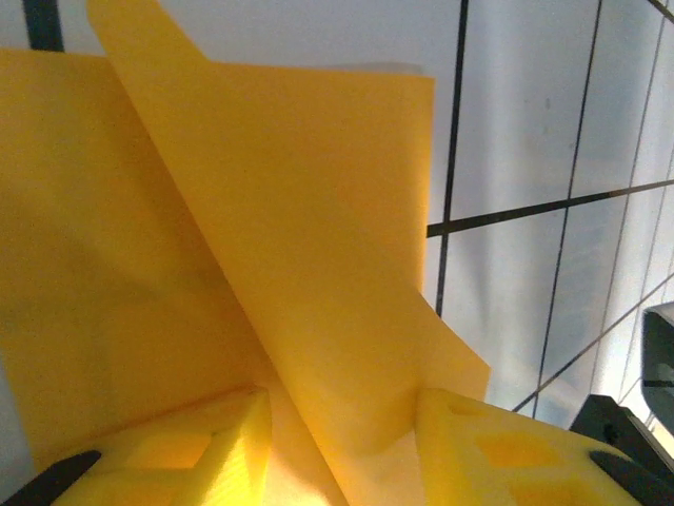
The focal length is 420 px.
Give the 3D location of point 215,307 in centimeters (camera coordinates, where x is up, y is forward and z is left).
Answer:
(-1.0, 8.2, 2.3)

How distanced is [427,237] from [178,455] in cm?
8.6

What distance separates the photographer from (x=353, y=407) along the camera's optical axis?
8.7 cm

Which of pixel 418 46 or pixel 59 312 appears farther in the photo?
pixel 418 46

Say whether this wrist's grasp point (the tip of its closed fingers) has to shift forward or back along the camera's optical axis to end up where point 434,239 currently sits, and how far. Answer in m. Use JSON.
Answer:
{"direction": "forward", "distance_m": 0.034}

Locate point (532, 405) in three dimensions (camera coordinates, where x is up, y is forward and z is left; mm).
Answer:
(-79, 219, -105)

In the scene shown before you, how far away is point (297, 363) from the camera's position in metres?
0.081

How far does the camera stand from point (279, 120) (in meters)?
0.082

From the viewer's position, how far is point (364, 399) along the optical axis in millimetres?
88

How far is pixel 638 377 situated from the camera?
0.419 meters

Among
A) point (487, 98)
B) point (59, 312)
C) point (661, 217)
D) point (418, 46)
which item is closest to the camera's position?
point (59, 312)

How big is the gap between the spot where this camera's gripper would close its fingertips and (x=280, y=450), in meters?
0.021

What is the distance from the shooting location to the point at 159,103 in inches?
2.47

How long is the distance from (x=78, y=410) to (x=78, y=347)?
1.1cm

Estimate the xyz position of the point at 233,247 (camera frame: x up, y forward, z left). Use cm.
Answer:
(0.1, 7.0, 1.7)

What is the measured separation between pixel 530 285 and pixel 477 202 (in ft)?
0.219

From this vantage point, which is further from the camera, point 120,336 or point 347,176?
point 347,176

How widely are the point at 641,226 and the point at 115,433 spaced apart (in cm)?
35.0

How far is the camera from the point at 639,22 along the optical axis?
8.23 inches

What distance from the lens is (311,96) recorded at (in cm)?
8.6

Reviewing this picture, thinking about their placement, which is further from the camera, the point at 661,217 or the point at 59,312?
the point at 661,217

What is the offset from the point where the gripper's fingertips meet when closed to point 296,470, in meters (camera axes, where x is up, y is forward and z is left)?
(-0.021, 0.012, 0.011)

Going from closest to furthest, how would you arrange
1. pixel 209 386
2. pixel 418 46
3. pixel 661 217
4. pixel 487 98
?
pixel 209 386, pixel 418 46, pixel 487 98, pixel 661 217

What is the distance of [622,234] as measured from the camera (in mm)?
269

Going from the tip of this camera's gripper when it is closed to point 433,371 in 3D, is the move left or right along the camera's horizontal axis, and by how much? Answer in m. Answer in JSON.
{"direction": "right", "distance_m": 0.021}

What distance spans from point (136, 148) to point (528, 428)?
0.264ft

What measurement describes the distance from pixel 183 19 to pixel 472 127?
9.1cm
